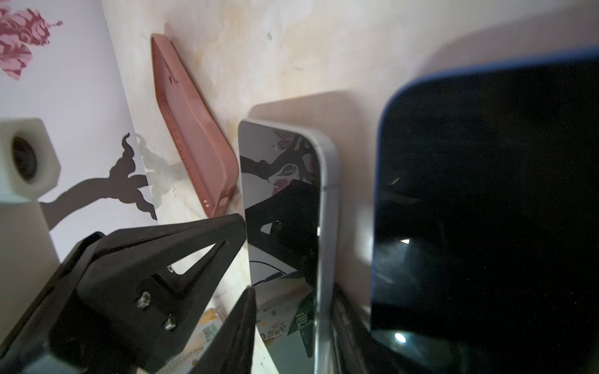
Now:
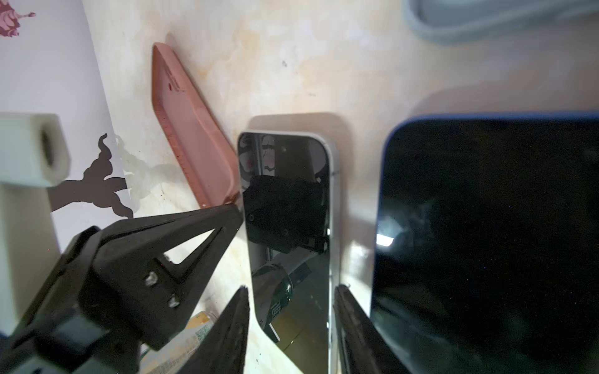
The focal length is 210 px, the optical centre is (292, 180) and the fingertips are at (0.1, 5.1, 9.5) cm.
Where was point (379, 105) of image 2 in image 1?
[377, 71]
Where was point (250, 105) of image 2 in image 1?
[240, 90]
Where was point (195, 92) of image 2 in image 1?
[190, 82]
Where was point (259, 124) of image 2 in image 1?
[254, 115]
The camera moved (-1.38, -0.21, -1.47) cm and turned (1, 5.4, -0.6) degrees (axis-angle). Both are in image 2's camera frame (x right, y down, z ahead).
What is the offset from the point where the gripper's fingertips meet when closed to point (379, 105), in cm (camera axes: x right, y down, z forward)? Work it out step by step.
Same point in image 1: (377, 71)
Lens distortion: small
Corrected for the turn = (377, 71) rotated by (-1, -5.4, 0.6) degrees = (355, 80)
Parallax in y = 80 - 105 = -25 px
Pixels from centre = 80 - 180 = -100 px
Depth = (focal length * move down - pixels from centre * move ahead) / parallax = (210 * (-0.21) - (-100) * (-1.47)) / (-25) = (-44.1 - 147) / (-25) = -191.1 / (-25) = 7.6 cm
Right of the camera ≈ 3.2 cm
Down from the camera ≈ -2.5 cm
Offset = (right, down, depth) - fingertips = (3.2, -2.5, 7.6) - (0.1, 5.1, 9.5) = (3.1, -7.6, -1.9) cm
If I closed now, would that point be between the fingertips? no
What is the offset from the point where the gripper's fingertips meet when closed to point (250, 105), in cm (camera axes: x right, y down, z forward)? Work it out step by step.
Same point in image 1: (240, 90)
Lens distortion: small
Corrected for the turn = (240, 90) rotated by (-1, -5.4, 0.6) degrees = (220, 91)
Parallax in x = 220 - 250 = -30 px
Pixels from centre = 220 - 292 = -72 px
Depth = (focal length * move right - pixels from centre * move ahead) / parallax = (210 * (-1.38) - (-72) * (-1.47)) / (-30) = (-289.8 - 105.84) / (-30) = -395.64 / (-30) = 13.2 cm
Right of the camera ≈ -2.6 cm
Down from the camera ≈ -4.4 cm
Offset = (right, down, depth) - fingertips = (-2.6, -4.4, 13.2) - (0.1, 5.1, 9.5) = (-2.7, -9.5, 3.7) cm
If I closed now, would that point be between the fingertips? no
